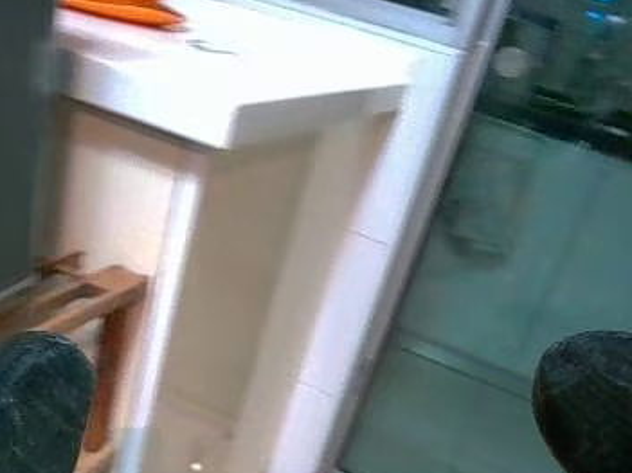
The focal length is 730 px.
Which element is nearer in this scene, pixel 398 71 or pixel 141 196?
pixel 141 196

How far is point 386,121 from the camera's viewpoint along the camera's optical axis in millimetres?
999

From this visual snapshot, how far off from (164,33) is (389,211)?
1.301 feet

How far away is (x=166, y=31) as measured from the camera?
2.768 ft

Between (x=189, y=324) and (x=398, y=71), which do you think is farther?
(x=398, y=71)

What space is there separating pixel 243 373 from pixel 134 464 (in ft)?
0.74

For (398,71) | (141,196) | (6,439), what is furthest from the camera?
(398,71)

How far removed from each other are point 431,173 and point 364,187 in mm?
102

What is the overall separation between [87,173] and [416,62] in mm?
540

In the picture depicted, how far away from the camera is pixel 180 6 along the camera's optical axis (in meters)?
0.98

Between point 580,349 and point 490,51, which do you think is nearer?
point 580,349

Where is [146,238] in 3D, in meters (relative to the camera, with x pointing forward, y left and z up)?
(0.599, 0.142, -0.002)

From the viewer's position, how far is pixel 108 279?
58.0 cm

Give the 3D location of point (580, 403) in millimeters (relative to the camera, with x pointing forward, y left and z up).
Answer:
(90, -32, -21)

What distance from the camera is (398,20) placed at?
3.334 feet

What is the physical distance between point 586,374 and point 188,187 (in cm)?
51.3

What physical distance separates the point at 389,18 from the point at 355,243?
1.011ft

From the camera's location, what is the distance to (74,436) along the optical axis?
9.3 centimetres

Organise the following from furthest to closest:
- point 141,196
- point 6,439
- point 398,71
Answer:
point 398,71 → point 141,196 → point 6,439

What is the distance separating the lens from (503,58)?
1099 mm

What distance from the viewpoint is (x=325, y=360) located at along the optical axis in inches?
43.64

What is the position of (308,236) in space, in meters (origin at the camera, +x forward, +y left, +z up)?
(0.912, 0.011, -0.001)

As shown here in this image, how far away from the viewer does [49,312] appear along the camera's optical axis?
1.714ft
